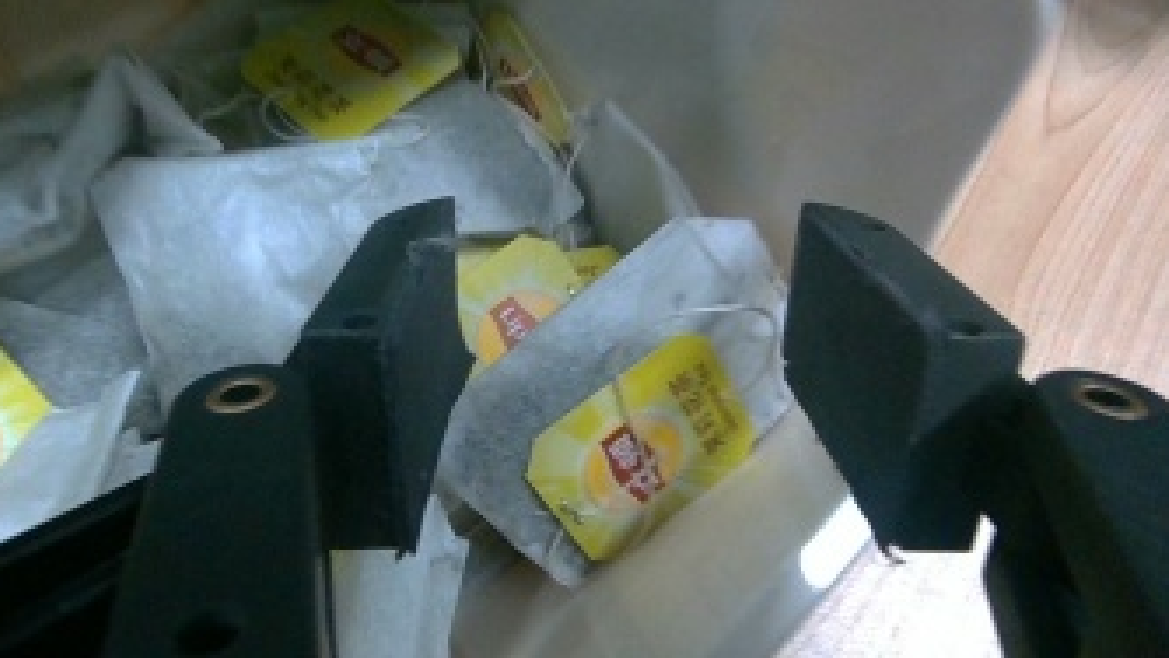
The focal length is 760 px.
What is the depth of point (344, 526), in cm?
7.1
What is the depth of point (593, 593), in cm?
10.7
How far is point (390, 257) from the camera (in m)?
0.08
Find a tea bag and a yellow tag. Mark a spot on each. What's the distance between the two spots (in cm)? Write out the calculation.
Tea bag: pixel (232, 229), depth ~ 10.1 cm
Yellow tag: pixel (621, 467), depth ~ 10.6 cm
Gap across the image ~ 6.2 cm
Depth gap = 10.6 - 10.1 = 0.5 cm
Straight-line distance = sqrt(gap across the image**2 + depth gap**2) = sqrt(6.2**2 + 0.5**2) = 6.2 cm
